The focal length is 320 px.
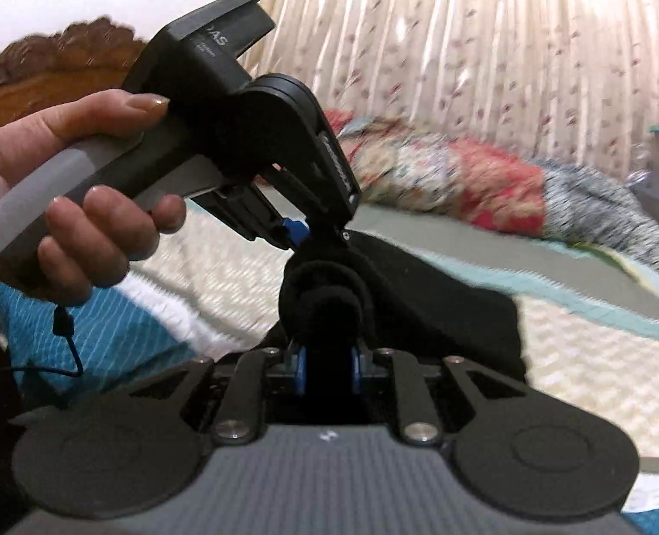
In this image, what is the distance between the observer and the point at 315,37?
4.124 ft

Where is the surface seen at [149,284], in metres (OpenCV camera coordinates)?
(-0.229, 0.023, 0.363)

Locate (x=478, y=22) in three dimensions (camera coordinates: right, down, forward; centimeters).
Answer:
(63.4, -103.0, 95.1)

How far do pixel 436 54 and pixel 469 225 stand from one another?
2.952 ft

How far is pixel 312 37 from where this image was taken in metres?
1.26

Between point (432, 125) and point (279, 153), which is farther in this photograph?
point (432, 125)

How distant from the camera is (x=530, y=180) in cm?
64.6

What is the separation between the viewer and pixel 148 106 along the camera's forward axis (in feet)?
0.33

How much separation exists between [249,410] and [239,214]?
15.5 cm

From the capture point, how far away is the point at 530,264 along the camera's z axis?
1.747 ft

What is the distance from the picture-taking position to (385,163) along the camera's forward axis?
2.446 ft

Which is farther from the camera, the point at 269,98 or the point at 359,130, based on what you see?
the point at 359,130

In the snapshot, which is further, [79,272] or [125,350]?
[125,350]

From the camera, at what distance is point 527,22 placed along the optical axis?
0.85 meters

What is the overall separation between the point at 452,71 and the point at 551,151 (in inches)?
21.27

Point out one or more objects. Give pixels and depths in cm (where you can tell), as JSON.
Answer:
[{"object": "pants", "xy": [441, 304]}, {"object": "pleated curtain", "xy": [484, 59], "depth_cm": 101.6}, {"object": "carved headboard", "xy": [55, 59]}]

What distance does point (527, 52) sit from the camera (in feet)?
3.00

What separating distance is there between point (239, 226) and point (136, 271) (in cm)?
27.9
